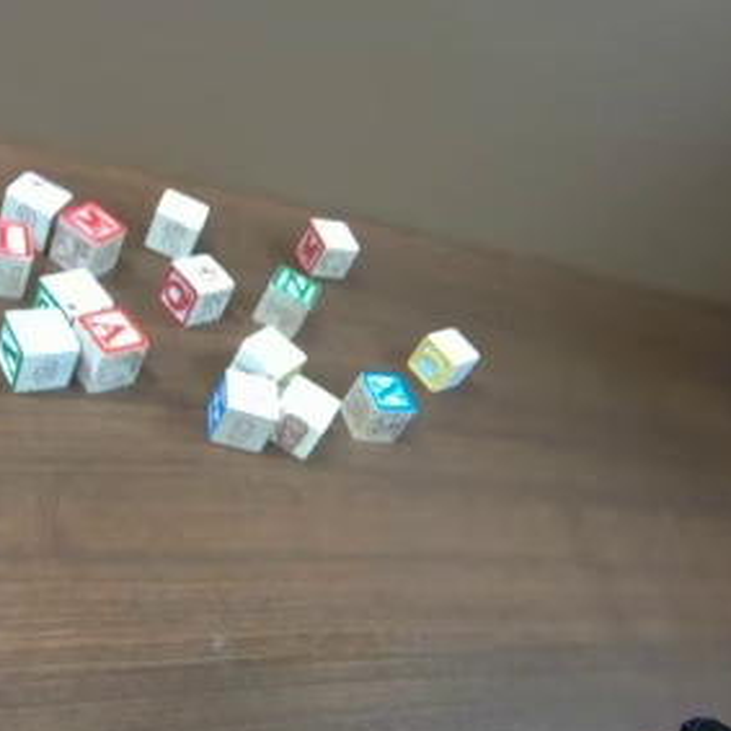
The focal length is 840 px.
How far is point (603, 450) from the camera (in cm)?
61.9
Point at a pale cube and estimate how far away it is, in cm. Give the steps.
Pixel: (246, 396)
Edge pixels: (235, 445), (252, 375)
Apparent size = sqrt((252 - 235)**2 + (445 - 375)**2) = 72 px
Actual size ~ 3.9 cm
Distance from the camera = focal length * actual size / apparent size = 840 * 3.9 / 72 = 45.5 cm
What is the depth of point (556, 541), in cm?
52.9
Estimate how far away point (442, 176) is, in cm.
68.5
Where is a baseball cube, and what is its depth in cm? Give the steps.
Pixel: (40, 350)
Edge pixels: (38, 308), (38, 388)
Apparent size = 388 - 308 = 80 px
Actual size ~ 4.0 cm
Distance from the camera = focal length * actual size / apparent size = 840 * 4.0 / 80 = 42.0 cm
